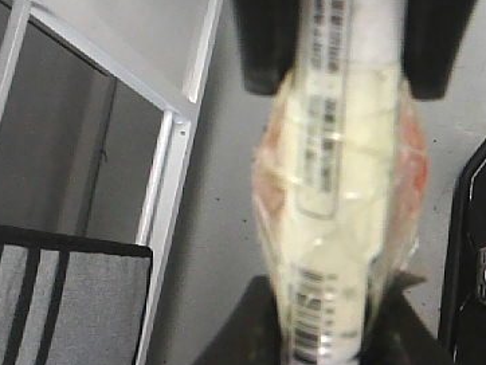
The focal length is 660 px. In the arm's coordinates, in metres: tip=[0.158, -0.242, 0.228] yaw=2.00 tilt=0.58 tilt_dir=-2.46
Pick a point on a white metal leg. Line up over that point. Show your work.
White metal leg: pixel (10, 51)
Going straight down, the gripper lands at: (323, 327)
Gap right in the image ≈ -0.214 m
Gap up in the image ≈ 0.130 m
Image right, in the arm's axes = (cos(yaw), sin(yaw)) = (cos(2.00), sin(2.00)) = (-0.416, 0.909)
Image up, in the arm's axes = (-sin(yaw), cos(yaw)) = (-0.909, -0.416)
Move = gap right * image right + gap up * image up = -0.214 * (-0.416, 0.909) + 0.130 * (-0.909, -0.416) = (-0.029, -0.249) m
New position = tip + move = (0.158, -0.242) + (-0.029, -0.249) = (0.129, -0.491) m
Length of the move = sqrt((-0.029)^2 + (-0.249)^2) = 0.251 m
Lined up before moving (within 0.02 m)? 0.251 >= 0.02, so no
